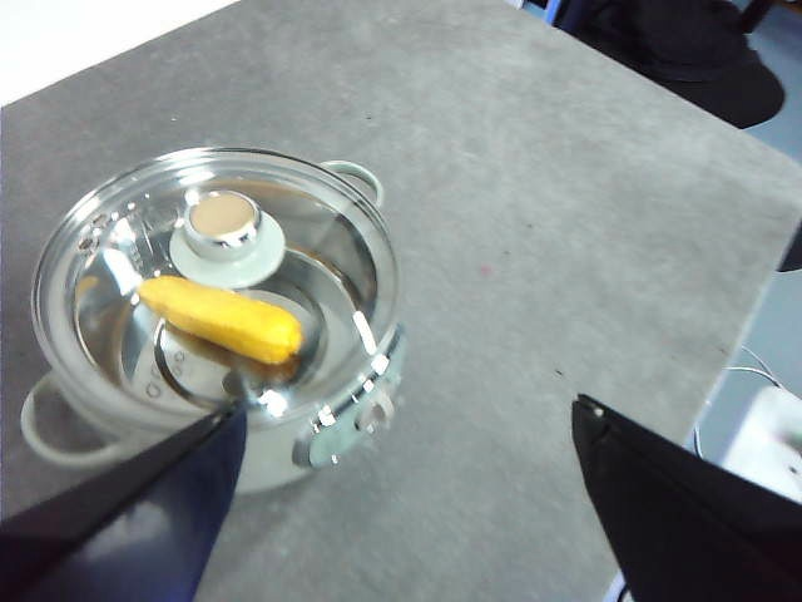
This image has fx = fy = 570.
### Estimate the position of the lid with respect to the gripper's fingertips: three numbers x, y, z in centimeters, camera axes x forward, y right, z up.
23.6, -9.5, 7.7

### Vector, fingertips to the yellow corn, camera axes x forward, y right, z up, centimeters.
30.4, -11.5, 0.4

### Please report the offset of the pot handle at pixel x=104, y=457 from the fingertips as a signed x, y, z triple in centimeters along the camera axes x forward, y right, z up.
20.3, -17.9, -6.4

